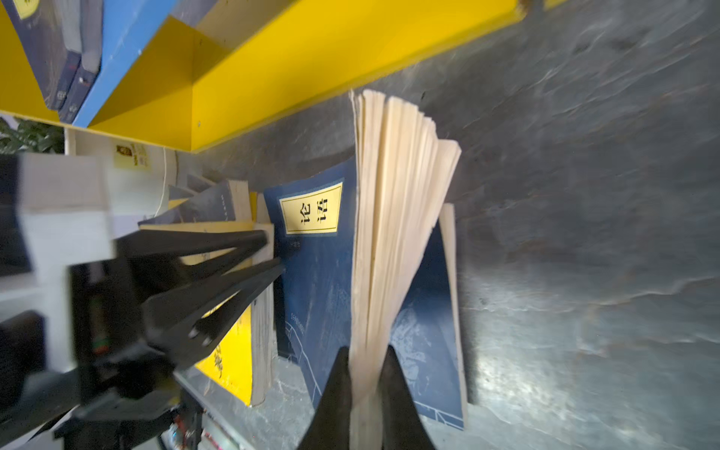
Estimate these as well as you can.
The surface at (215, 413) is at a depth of 37.4 cm.
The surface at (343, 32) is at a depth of 23.0 cm.
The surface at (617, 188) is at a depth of 12.9 cm.
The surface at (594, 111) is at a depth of 13.5 cm.
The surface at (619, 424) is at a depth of 12.7 cm.
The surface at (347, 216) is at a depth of 16.1 cm.
